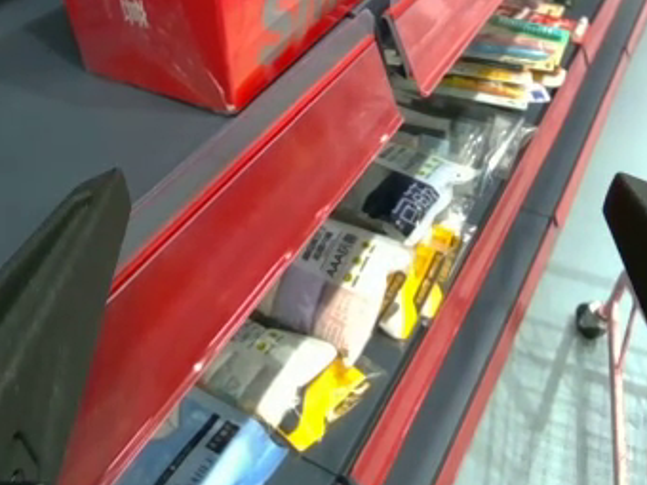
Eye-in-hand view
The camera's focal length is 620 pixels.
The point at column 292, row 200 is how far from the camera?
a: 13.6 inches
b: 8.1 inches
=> b: 8.1 inches
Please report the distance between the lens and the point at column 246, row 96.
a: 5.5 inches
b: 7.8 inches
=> b: 7.8 inches
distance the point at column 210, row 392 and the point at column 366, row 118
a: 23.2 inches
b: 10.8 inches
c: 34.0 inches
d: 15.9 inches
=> d: 15.9 inches
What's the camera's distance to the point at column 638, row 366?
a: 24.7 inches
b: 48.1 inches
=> b: 48.1 inches
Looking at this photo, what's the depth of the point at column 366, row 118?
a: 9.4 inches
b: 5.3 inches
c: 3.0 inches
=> a: 9.4 inches
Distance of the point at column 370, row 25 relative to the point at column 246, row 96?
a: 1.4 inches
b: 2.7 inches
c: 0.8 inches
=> b: 2.7 inches
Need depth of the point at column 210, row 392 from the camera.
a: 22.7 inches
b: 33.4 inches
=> a: 22.7 inches
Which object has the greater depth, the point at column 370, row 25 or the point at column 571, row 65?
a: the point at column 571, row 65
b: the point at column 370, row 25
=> a: the point at column 571, row 65
